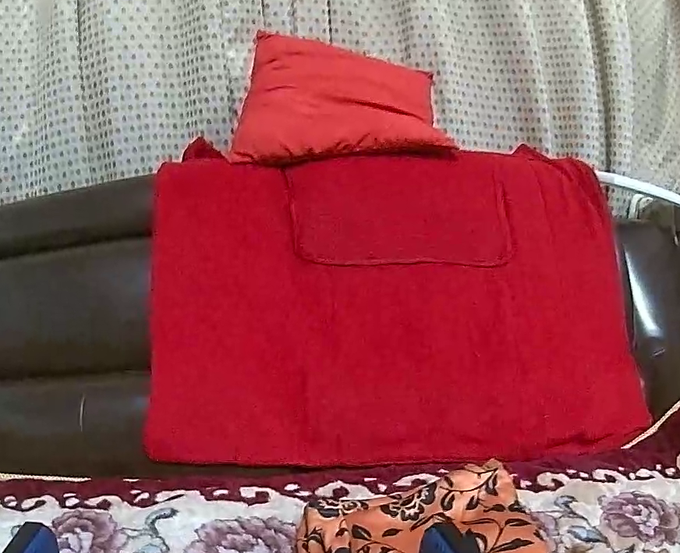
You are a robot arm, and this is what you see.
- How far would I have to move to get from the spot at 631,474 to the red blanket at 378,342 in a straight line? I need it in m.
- 0.458 m
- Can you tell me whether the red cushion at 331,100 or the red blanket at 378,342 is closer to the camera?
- the red blanket
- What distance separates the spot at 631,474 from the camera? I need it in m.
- 0.591 m
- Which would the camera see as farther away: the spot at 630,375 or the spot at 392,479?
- the spot at 630,375
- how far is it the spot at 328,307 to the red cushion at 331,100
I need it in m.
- 0.428 m
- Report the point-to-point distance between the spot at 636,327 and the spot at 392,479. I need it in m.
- 0.651 m
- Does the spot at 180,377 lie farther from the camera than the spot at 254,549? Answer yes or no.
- yes
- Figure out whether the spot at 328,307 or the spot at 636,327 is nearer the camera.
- the spot at 328,307
